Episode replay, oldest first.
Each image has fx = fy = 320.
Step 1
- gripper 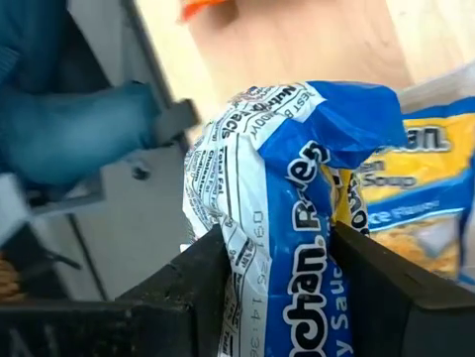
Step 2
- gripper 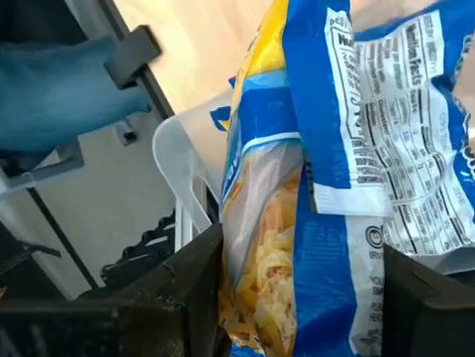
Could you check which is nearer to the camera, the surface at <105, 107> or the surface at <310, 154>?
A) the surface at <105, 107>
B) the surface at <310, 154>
B
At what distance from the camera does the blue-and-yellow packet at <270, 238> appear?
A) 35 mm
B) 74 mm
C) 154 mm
B
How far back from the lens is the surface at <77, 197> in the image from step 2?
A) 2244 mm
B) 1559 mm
B
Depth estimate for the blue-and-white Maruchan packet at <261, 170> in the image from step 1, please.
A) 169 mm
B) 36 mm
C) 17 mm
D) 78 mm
D
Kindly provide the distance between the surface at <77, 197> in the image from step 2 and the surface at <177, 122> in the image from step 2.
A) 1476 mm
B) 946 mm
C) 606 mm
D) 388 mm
A
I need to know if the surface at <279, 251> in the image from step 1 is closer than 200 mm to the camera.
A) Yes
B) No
A
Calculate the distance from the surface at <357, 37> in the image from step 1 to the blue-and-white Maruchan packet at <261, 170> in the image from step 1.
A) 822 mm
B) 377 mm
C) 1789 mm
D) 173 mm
D
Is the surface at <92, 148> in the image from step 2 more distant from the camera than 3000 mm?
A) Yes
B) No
B
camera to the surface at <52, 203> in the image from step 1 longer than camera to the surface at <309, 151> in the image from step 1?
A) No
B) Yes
B
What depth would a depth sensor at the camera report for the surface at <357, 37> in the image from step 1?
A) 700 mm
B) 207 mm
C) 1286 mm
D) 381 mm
B
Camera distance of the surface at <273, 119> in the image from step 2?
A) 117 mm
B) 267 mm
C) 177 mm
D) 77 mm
D
